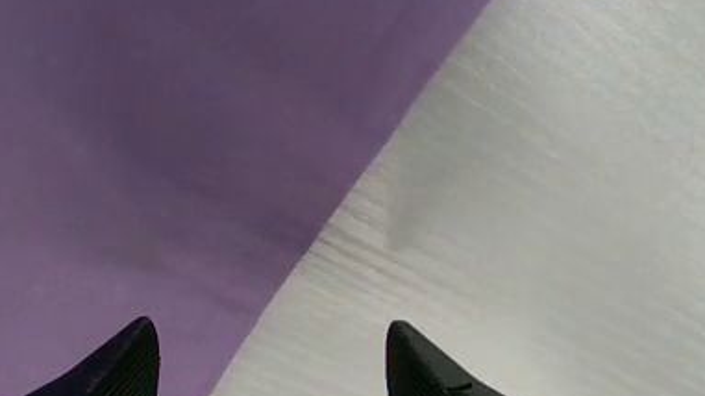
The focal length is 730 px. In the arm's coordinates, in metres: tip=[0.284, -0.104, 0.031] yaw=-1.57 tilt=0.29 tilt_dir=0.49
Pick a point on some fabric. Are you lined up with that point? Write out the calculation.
Fabric: at (47, 71)
Spot straight below the gripper: (283, 269)
Gap right in the picture ≈ -0.048 m
Gap up in the picture ≈ 0.046 m
Picture right, in the arm's axes = (cos(yaw), sin(yaw)) = (cos(-1.57), sin(-1.57)) = (0.001, -1.000)
Picture up, in the arm's axes = (-sin(yaw), cos(yaw)) = (1.000, 0.001)
Move = gap right · picture right + gap up · picture up = -0.048 · (0.001, -1.000) + 0.046 · (1.000, 0.001) = (0.046, 0.048) m
Target = tip + move = (0.284, -0.104) + (0.046, 0.048) = (0.330, -0.056) m
Length of the move = √(0.046² + 0.048²) = 0.066 m
Lined up (within 0.02 m)? 0.066 ≥ 0.02, so no
